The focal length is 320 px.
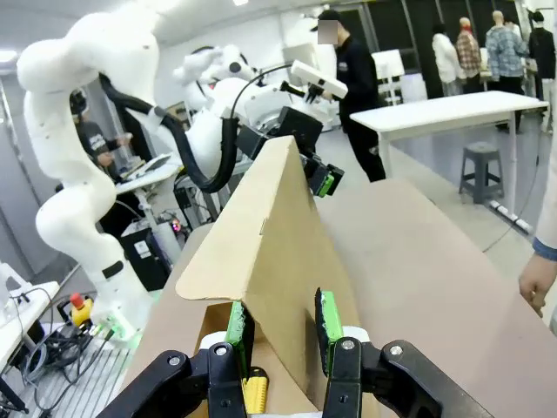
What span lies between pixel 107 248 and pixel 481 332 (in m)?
0.72

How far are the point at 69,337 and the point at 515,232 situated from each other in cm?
234.3

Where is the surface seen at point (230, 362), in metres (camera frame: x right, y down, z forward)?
(-0.018, 0.052, 0.105)

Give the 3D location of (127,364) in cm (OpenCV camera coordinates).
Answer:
(-35.0, 34.0, 61.9)

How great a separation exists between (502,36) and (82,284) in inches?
215.39

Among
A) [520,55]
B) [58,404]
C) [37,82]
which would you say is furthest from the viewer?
[520,55]

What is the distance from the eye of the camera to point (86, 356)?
65.6 centimetres

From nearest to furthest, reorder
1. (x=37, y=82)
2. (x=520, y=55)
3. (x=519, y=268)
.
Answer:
(x=37, y=82) → (x=519, y=268) → (x=520, y=55)

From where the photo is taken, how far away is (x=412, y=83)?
396.2 centimetres

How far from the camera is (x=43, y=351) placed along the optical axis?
631 millimetres

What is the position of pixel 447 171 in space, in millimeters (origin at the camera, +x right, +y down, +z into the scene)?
(1716, -471, 2877)

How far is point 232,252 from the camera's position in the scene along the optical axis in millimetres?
135

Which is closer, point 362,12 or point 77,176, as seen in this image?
point 77,176

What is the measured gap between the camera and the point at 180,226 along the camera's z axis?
243.6cm

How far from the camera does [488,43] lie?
287.6 centimetres

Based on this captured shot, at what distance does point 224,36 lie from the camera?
5058mm

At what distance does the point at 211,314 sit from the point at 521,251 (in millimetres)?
1901

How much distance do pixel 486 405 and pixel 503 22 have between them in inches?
172.74

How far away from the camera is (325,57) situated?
5277mm

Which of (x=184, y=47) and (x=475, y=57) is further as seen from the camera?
(x=184, y=47)

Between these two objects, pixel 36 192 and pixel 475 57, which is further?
pixel 475 57

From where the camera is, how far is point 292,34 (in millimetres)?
5169

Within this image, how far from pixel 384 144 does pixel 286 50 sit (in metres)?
4.56
